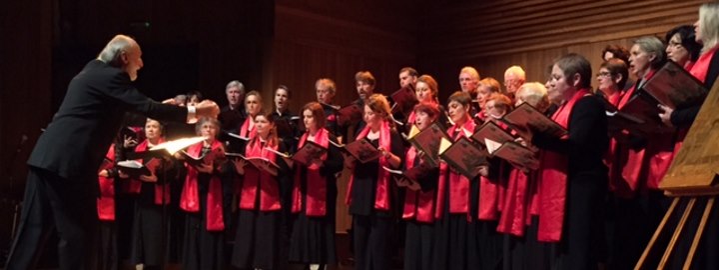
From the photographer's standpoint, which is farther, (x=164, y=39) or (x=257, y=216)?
(x=164, y=39)

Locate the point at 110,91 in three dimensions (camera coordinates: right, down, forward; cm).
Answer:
(-119, -21, 429)

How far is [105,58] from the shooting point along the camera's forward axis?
4.48 meters

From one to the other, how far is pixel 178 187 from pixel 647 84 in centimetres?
393

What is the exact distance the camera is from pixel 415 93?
6207 millimetres

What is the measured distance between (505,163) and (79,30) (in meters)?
5.55

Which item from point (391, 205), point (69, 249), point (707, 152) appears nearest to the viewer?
point (707, 152)

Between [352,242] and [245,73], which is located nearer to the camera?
[352,242]

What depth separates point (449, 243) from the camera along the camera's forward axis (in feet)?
17.3

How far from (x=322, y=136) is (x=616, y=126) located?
2514 mm

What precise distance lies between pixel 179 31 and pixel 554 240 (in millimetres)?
5946

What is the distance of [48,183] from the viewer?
423 cm

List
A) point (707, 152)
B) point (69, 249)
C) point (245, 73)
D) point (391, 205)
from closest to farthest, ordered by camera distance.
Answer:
point (707, 152) < point (69, 249) < point (391, 205) < point (245, 73)

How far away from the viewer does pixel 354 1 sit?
923 centimetres

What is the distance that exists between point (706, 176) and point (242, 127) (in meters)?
4.15

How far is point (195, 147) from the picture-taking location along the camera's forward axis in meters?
6.29

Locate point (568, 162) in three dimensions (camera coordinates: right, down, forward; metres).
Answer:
(0.91, 0.12, 3.91)

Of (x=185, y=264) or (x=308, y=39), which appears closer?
(x=185, y=264)

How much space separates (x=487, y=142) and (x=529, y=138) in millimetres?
744

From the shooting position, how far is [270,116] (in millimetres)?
6234

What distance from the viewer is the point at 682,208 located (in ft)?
11.0

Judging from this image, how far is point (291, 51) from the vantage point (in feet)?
28.0

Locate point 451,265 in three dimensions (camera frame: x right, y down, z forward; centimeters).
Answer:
(54, 76, 523)
